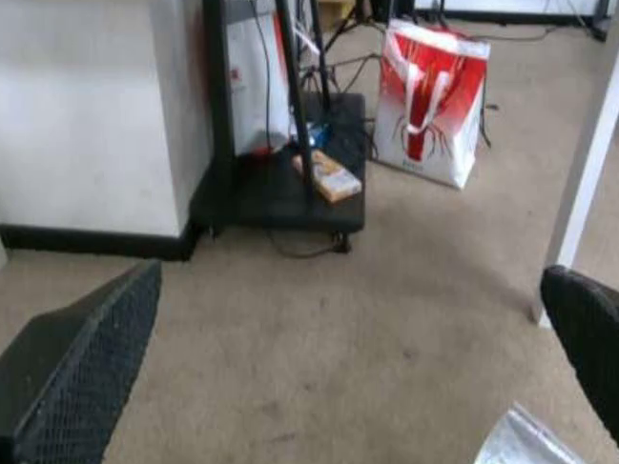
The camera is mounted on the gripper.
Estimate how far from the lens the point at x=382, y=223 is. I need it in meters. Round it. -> Depth: 1.20m.
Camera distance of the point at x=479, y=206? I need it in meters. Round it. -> Roughly 1.27m from the viewpoint.
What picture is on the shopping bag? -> The bag shows a large red lobster or crayfish.
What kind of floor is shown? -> The floor is covered in beige carpet with some dark stains.
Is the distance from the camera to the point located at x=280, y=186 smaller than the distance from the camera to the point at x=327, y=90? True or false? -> true
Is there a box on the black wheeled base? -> Yes, a small one.
